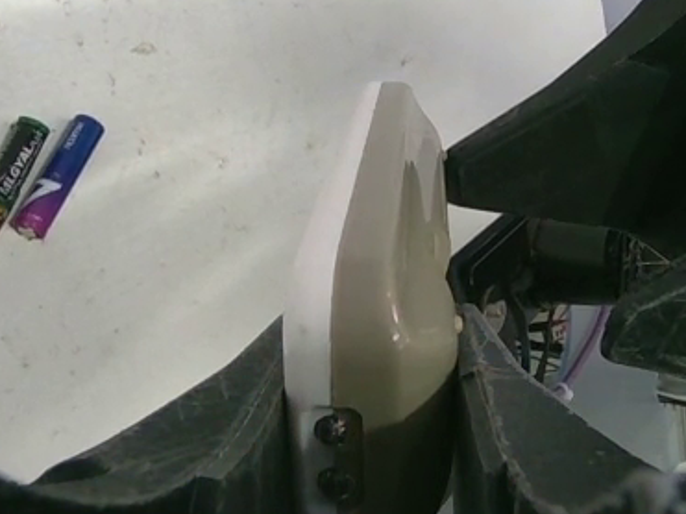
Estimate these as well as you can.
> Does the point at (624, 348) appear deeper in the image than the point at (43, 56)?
No
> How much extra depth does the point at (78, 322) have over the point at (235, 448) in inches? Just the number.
8
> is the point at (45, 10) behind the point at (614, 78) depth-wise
Yes
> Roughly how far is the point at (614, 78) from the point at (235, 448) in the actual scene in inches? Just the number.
7
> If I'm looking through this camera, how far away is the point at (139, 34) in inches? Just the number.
11
